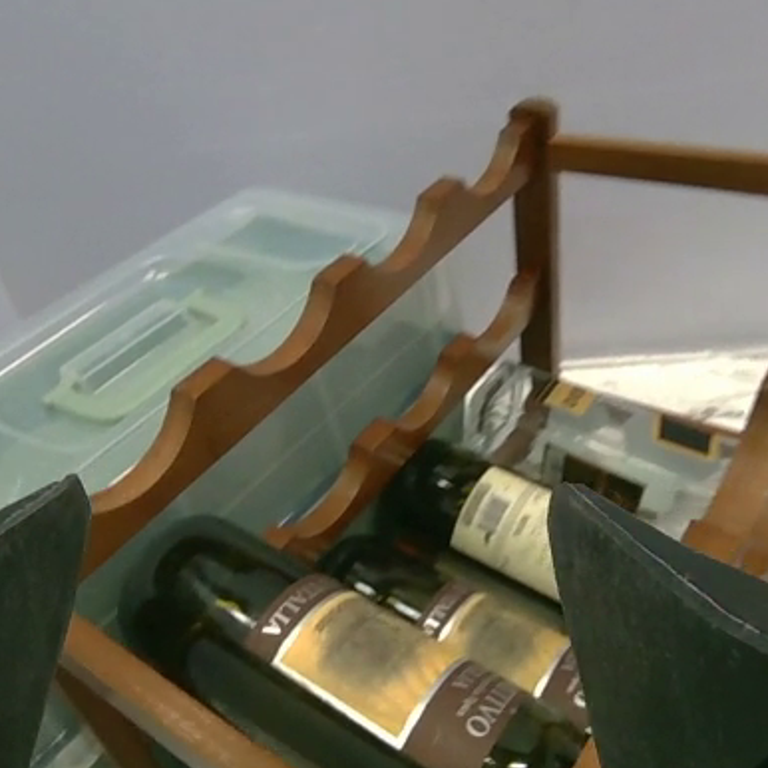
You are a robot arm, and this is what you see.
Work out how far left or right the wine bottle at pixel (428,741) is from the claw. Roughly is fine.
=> Right: 3 cm
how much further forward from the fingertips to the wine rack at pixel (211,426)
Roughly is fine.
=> 13 cm
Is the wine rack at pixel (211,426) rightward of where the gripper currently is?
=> Nope
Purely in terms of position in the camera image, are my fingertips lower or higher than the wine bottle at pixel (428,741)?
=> Higher
